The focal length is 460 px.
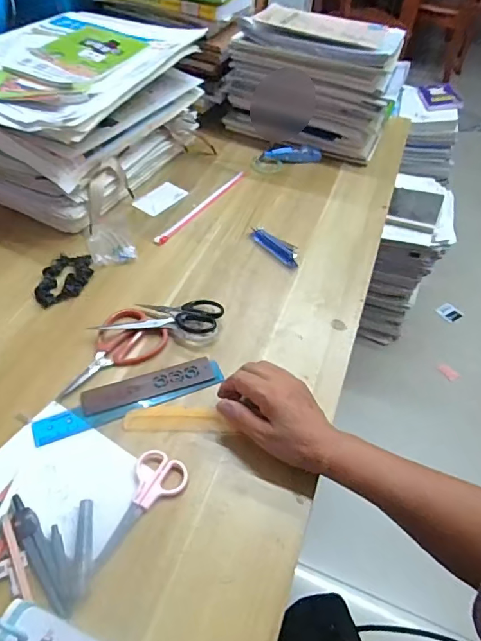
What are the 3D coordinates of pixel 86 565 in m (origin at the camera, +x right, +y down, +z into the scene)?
(-0.132, 0.211, 0.396)

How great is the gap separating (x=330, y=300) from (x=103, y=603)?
0.43 metres

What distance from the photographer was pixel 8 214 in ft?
2.34

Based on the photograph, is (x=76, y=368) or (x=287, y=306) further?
(x=287, y=306)

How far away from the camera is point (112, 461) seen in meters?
0.46

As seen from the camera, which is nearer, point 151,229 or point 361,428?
point 151,229

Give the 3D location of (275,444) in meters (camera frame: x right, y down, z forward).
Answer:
(0.033, 0.118, 0.438)

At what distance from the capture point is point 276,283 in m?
0.64

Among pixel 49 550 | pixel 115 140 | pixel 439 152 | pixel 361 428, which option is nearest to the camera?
pixel 49 550

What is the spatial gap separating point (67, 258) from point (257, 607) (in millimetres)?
492

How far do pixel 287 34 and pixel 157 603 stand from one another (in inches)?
31.86

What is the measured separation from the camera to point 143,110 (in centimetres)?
72.7

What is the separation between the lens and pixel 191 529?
0.42 meters

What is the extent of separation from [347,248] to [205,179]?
0.29 meters

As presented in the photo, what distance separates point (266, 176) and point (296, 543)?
0.61 metres

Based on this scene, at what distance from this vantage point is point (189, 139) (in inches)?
33.33

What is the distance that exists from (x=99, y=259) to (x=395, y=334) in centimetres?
113.7

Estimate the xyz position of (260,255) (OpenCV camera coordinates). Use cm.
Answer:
(2.9, -9.5, 67.7)

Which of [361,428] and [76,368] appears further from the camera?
[361,428]

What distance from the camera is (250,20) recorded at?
77.4cm

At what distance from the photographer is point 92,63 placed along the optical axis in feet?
2.23

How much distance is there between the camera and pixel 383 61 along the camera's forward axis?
73.1 cm

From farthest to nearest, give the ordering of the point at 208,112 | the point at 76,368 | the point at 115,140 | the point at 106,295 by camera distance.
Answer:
1. the point at 208,112
2. the point at 115,140
3. the point at 106,295
4. the point at 76,368
